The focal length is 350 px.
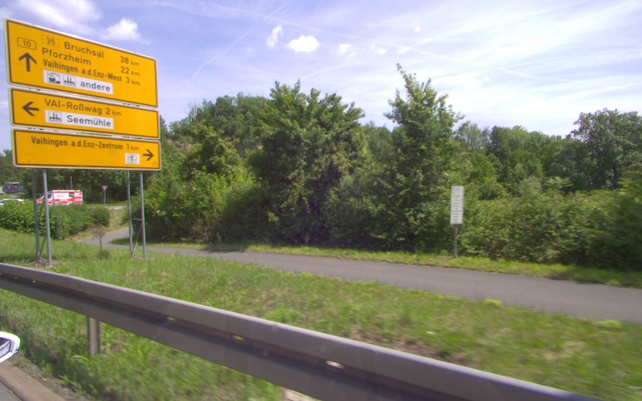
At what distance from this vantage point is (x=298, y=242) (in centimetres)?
1336

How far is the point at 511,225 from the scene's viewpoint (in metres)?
9.94

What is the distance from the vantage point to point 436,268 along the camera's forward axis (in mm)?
8083

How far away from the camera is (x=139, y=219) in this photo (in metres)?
24.4

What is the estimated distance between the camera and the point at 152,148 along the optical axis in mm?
9218

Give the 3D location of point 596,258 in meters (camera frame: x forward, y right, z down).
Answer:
(7.54, 6.08, 1.24)

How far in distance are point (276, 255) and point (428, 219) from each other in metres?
5.02

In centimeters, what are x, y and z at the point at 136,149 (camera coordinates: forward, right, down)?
(890, -471, -124)

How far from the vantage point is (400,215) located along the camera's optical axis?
10999 mm

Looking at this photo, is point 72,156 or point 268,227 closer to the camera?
point 72,156

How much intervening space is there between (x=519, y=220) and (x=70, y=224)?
28600mm

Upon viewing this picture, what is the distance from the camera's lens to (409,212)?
439 inches

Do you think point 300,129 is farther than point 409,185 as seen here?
Yes

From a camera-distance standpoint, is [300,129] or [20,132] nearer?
[20,132]

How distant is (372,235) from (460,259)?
2.86 m

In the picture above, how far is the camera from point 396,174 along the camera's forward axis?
11.4 metres

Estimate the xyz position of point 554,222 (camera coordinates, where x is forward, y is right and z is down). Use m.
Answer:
(8.58, 5.85, 0.54)

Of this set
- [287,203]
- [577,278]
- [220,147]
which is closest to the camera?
[577,278]

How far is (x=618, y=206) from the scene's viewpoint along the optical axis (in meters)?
8.25

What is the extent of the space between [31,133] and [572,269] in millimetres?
11479

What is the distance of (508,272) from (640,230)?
2874mm

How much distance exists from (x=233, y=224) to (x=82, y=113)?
28.7ft

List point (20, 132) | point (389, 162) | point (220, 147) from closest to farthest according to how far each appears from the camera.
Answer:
point (20, 132)
point (389, 162)
point (220, 147)
